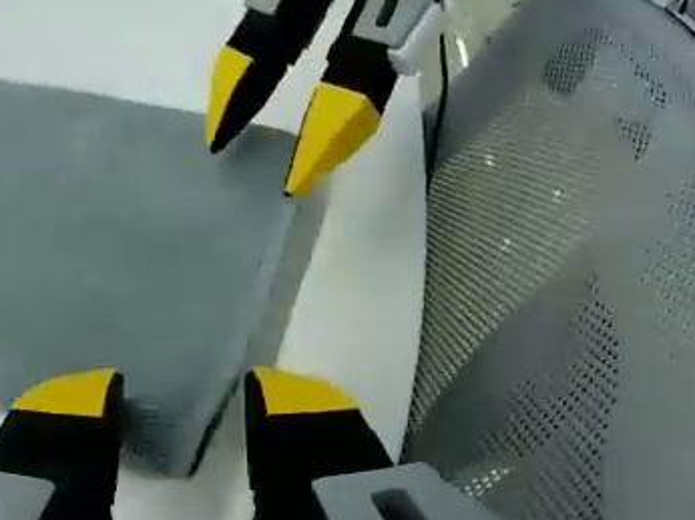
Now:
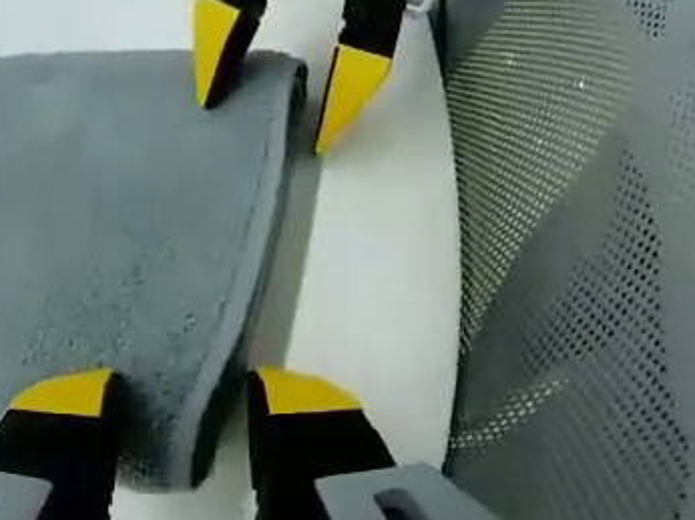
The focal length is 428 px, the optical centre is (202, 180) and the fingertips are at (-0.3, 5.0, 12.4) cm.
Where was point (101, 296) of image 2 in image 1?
[111, 316]
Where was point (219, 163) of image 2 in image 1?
[232, 221]
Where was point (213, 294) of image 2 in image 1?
[218, 326]
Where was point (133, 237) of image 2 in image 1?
[146, 272]
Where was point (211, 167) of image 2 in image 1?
[224, 223]
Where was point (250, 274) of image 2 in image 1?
[253, 315]
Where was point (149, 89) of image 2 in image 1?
[171, 143]
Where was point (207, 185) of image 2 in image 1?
[219, 238]
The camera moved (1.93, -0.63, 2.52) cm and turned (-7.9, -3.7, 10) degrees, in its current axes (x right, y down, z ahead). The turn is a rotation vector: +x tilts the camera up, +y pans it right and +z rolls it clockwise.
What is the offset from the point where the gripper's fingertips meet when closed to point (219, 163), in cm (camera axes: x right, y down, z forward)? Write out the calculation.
Same point in image 1: (232, 221)
Lens distortion: small
Without the rotation = (232, 221) rotated by (7.9, 3.7, -10) degrees = (261, 154)
Shift in x = 261 - 219 = 42 px
Pixels from centre = 261 - 202 = 59 px
Depth = (focal length * move right - pixels from centre * move ahead) / shift = (428 * 1.93 - 59 * 2.52) / 42 = (826.04 - 148.68) / 42 = 677.36 / 42 = 16.1 cm
Right of the camera = (x - centre x) * depth / focal length = (219 - 202) * 16.1 / 428 = 0.6 cm
Down from the camera = (y - centre y) * depth / focal length = (163 - 180) * 16.1 / 428 = -0.6 cm
Offset = (right, down, depth) - fingertips = (0.6, -0.6, 16.1) - (-0.3, 5.0, 12.4) = (0.9, -5.6, 3.7) cm
Between the fingers? no
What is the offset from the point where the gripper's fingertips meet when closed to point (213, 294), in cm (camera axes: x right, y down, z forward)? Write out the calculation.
Same point in image 1: (218, 326)
Lens distortion: small
Without the rotation = (218, 326) rotated by (7.9, 3.7, -10) degrees = (264, 257)
Shift in x = 264 - 213 = 51 px
Pixels from centre = 264 - 202 = 62 px
Depth = (focal length * move right - pixels from centre * move ahead) / shift = (428 * 1.93 - 62 * 2.52) / 51 = (826.04 - 156.24) / 51 = 669.8 / 51 = 13.1 cm
Right of the camera = (x - centre x) * depth / focal length = (213 - 202) * 13.1 / 428 = 0.3 cm
Down from the camera = (y - centre y) * depth / focal length = (294 - 180) * 13.1 / 428 = 3.5 cm
Offset = (right, down, depth) - fingertips = (0.3, 3.5, 13.1) - (-0.3, 5.0, 12.4) = (0.6, -1.5, 0.7) cm
Between the fingers? maybe
